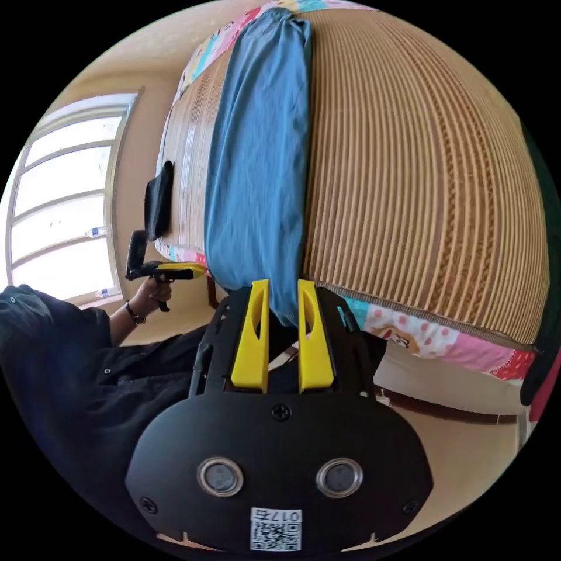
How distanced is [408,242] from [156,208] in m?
0.823

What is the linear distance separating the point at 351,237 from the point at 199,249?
1.225ft

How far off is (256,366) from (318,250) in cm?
15.4

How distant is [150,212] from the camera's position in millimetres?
592

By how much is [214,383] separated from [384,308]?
17.1 centimetres

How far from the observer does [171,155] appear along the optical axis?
0.476 m

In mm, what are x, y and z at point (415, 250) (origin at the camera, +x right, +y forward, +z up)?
(126, 120, 33)

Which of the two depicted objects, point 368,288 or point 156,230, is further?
point 156,230

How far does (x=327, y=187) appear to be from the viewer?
158mm

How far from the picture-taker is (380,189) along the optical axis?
12.4cm

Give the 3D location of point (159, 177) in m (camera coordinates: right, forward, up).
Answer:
(-0.521, 0.496, 0.470)

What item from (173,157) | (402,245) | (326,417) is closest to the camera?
(326,417)

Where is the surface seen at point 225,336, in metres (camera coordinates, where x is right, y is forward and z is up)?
(-0.028, 0.077, -0.025)

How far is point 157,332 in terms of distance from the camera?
1187mm

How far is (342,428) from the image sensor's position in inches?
1.51

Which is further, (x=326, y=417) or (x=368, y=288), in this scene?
(x=368, y=288)

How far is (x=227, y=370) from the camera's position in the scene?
2.45 inches

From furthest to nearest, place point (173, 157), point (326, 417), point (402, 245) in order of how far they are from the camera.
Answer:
point (173, 157), point (402, 245), point (326, 417)

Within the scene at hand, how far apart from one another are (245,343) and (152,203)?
882mm

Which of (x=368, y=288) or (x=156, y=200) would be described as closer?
(x=368, y=288)

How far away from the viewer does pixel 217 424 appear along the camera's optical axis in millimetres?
39

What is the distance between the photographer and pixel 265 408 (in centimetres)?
4.5

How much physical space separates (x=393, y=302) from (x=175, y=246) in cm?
68.3
